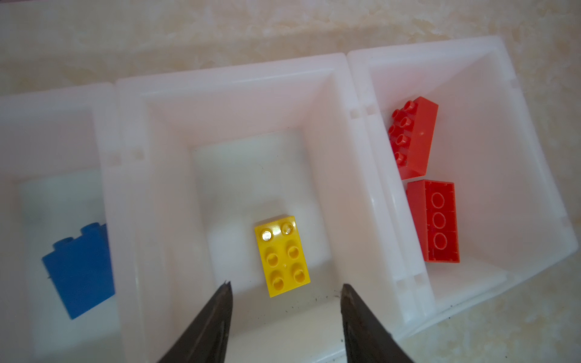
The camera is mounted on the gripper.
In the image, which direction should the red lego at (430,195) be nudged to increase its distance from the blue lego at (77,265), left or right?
right
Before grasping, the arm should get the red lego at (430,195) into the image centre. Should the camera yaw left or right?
right
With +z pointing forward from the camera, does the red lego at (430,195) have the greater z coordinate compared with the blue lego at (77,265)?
yes
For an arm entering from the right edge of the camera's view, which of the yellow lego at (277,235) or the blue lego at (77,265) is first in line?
the yellow lego
